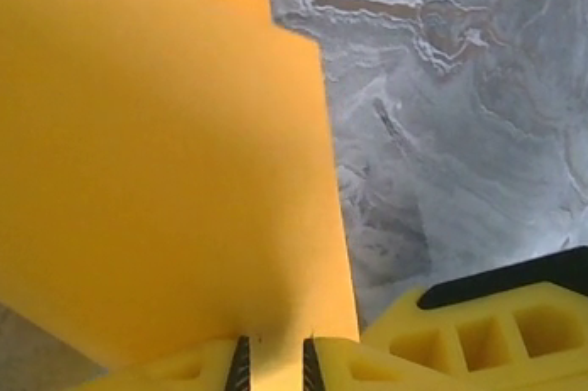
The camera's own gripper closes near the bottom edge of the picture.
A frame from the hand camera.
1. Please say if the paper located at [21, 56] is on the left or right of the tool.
left
